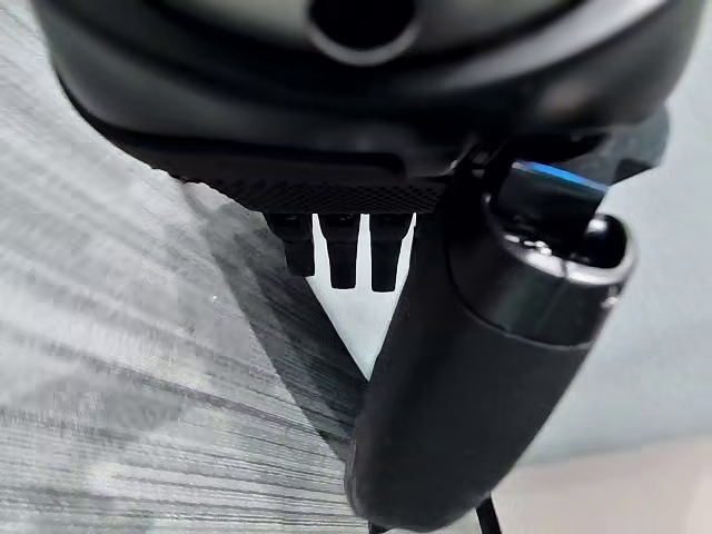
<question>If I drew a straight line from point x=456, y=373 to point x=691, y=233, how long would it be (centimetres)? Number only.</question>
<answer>30.6</answer>
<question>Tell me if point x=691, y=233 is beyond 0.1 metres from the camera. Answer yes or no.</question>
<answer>Yes.</answer>
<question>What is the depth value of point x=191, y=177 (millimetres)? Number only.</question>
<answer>61</answer>
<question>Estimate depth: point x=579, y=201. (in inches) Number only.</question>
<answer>2.0</answer>
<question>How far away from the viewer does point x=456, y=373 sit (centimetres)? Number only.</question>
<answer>5.7</answer>
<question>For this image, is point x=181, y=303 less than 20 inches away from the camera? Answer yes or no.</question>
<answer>Yes.</answer>
